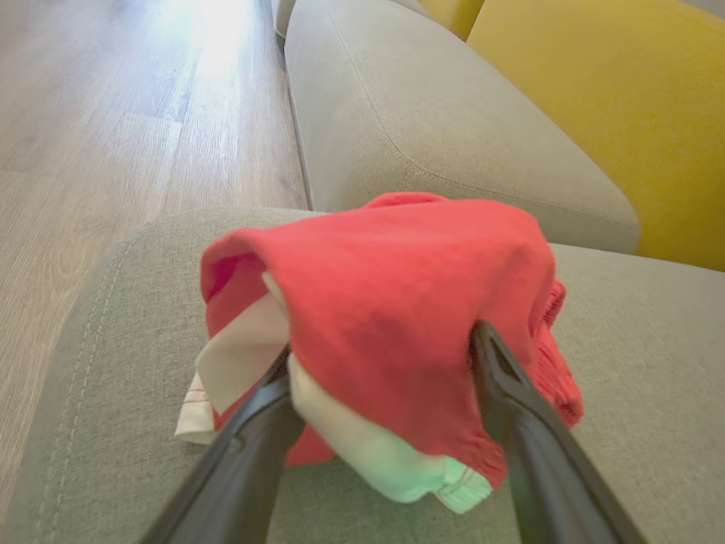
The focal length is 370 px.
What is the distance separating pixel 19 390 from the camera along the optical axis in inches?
18.90

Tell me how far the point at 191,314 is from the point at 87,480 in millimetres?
90

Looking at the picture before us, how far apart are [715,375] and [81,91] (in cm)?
137.2

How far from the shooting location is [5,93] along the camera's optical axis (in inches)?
35.37

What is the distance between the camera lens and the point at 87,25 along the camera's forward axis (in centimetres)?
130.3

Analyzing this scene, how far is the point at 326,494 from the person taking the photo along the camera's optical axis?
163 millimetres

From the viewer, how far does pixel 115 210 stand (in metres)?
0.742

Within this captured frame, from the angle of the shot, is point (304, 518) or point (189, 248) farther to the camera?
point (189, 248)

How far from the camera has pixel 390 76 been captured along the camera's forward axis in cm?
71.4

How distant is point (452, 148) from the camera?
540 mm

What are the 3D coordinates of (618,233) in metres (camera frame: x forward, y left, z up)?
(0.606, -0.435, 0.065)

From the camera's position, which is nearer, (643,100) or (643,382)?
(643,382)

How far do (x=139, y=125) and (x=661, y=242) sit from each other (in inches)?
47.46

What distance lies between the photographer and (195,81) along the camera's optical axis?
48.91 inches

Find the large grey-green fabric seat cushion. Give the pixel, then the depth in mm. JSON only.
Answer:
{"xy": [664, 378], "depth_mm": 278}

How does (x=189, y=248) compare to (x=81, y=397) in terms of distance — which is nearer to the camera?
(x=81, y=397)

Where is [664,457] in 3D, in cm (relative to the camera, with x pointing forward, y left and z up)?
(21.9, -18.9, -11.7)

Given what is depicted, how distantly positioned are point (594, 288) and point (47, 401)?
420 millimetres
